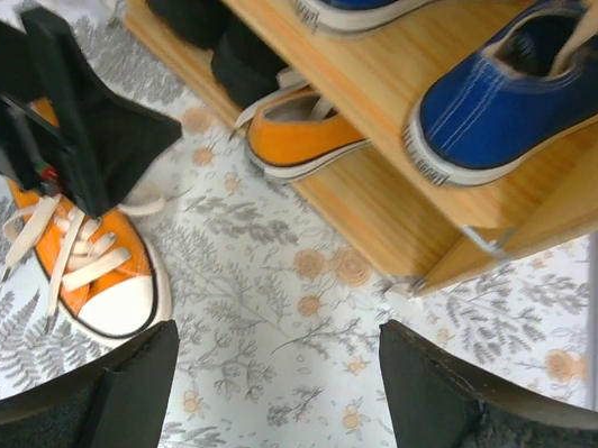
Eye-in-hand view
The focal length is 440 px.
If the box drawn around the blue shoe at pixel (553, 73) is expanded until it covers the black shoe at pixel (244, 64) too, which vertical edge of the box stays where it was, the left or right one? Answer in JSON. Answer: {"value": "right"}
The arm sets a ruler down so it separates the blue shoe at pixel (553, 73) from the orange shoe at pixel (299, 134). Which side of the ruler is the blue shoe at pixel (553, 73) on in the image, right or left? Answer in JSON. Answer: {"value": "right"}
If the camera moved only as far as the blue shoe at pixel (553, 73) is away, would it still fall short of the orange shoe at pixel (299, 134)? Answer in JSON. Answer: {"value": "yes"}
